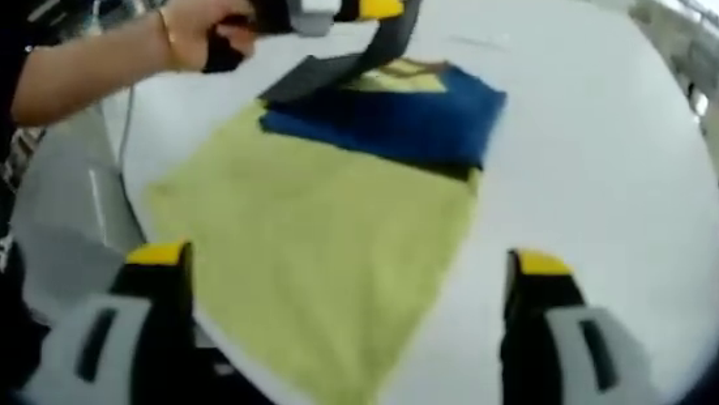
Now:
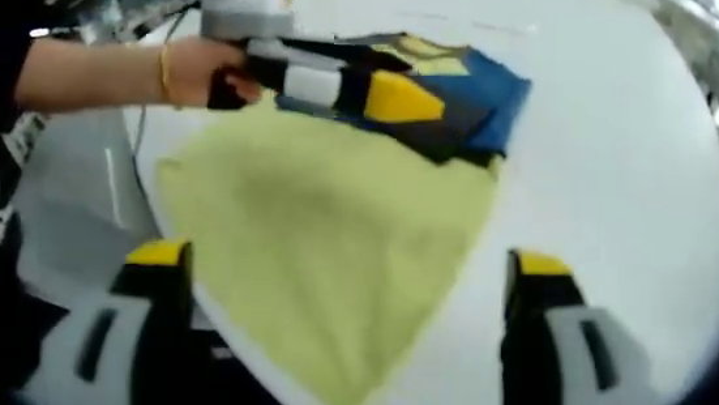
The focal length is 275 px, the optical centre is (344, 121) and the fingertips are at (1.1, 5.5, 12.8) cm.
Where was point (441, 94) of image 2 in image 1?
[420, 111]
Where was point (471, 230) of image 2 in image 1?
[453, 239]
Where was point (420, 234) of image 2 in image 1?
[406, 244]
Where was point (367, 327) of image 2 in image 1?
[360, 335]
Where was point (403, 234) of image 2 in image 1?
[389, 245]
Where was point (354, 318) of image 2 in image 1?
[347, 326]
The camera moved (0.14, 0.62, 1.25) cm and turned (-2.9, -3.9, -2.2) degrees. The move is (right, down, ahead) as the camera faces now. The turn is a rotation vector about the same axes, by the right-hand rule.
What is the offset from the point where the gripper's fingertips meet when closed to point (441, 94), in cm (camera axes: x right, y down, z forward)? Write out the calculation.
Same point in image 1: (420, 111)
Lens distortion: small
Corrected for the turn = (420, 111) rotated by (2.9, 3.9, 2.2) degrees = (441, 100)
Parallax in y = 100 - 94 = 6 px, too small to triangulate
Depth by eye: about 30.8 cm
Right of the camera: about 11.4 cm
Down from the camera: about -3.1 cm
Offset = (right, down, depth) - fingertips = (11.4, -3.1, 30.8) - (1.1, 5.5, 12.8) = (10.3, -8.6, 18.0) cm
If I closed now, would that point be between the fingertips? no
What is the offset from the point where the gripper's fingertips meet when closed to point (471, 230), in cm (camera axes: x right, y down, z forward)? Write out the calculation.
Same point in image 1: (453, 239)
Lens distortion: too large to triangulate
Depth by eye: about 18.5 cm
Right of the camera: about 9.9 cm
Down from the camera: about 8.5 cm
Offset = (right, down, depth) - fingertips = (9.9, 8.5, 18.5) - (1.1, 5.5, 12.8) = (8.8, 3.0, 5.7) cm
If I closed now, would that point be between the fingertips? no
